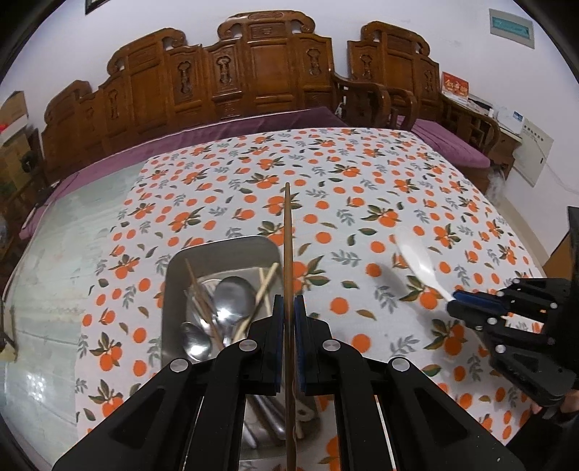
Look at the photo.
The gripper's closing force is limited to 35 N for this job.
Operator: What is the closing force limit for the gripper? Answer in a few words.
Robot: 35 N
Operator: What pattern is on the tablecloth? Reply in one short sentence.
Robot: It has orange flowers and dots with grey leaves on a white background.
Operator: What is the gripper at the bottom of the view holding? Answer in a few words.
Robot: a thin wooden stick
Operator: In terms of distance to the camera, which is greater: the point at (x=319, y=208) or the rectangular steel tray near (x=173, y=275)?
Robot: the point at (x=319, y=208)
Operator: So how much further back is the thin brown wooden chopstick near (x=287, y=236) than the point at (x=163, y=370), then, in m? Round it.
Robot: 0.09 m
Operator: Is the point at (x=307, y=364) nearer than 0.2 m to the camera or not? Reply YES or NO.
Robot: YES
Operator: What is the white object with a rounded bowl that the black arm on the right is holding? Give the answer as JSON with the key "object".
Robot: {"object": "spoon"}
